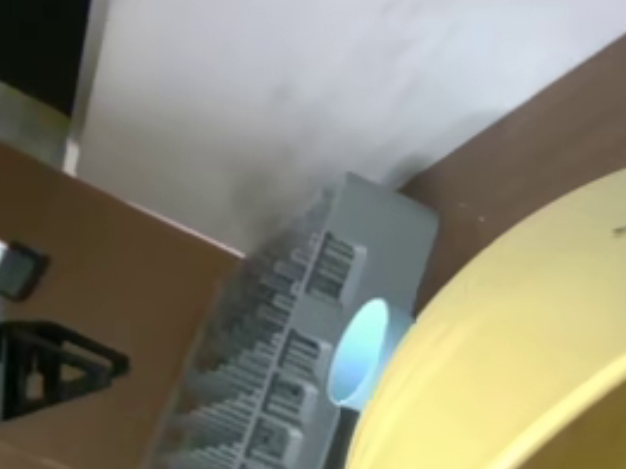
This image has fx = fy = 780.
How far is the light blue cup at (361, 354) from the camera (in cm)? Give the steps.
Real size ≈ 7.6 cm
Edges: (334, 403), (389, 306)
Size in the image = sqrt((389 - 334)^2 + (403 - 306)^2) = 112 px
Depth = focal length * real size / size in the image = 780 * 7.6 / 112 = 52.9 cm
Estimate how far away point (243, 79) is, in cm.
80.3
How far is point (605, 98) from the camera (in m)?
0.550
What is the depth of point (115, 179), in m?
1.164
